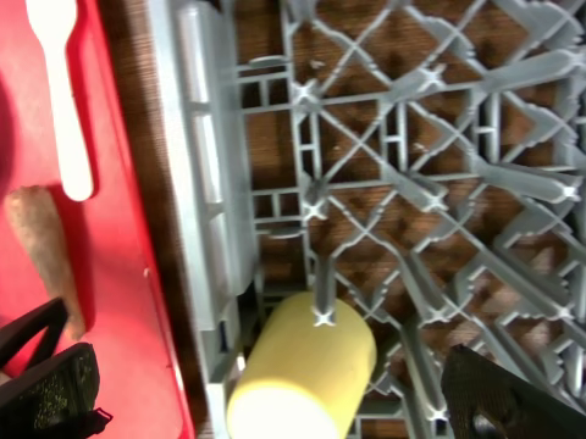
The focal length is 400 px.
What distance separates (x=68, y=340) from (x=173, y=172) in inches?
8.50

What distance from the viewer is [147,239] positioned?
281mm

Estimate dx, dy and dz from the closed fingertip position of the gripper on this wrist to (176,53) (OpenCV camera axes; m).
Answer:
(-0.045, -0.107, 0.073)

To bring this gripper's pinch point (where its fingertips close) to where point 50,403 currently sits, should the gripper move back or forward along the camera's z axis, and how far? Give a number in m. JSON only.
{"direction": "back", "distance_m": 0.022}

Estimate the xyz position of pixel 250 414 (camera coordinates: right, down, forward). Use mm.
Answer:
(-20, 93, 187)

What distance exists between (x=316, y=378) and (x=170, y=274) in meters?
0.150

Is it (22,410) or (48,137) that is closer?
(22,410)

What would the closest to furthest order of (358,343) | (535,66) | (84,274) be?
(535,66), (358,343), (84,274)

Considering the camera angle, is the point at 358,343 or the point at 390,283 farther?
the point at 390,283

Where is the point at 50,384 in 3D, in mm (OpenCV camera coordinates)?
(-47, 32, 73)

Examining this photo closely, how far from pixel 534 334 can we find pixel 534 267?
4.8 cm

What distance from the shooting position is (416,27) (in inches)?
9.19

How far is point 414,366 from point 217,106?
0.183 meters

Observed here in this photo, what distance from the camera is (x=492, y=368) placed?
80 mm

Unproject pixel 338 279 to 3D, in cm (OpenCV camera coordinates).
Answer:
(3.1, 4.1, 27.3)

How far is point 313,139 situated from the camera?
247 mm

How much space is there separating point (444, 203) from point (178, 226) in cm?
18.2

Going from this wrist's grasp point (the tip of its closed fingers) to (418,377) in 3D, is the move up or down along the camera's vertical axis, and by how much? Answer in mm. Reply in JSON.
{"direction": "down", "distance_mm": 52}

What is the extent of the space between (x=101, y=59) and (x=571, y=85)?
0.946ft

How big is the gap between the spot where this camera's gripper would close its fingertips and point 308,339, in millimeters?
119

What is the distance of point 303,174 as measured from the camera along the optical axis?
25.0 centimetres

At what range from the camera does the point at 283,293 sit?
0.274 metres

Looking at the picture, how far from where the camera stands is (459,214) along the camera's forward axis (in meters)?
0.246

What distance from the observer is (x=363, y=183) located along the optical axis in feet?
0.819

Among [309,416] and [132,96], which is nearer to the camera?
[309,416]

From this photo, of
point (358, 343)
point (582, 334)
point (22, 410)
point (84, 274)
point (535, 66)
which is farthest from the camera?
point (84, 274)

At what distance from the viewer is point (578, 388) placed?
10.55 inches
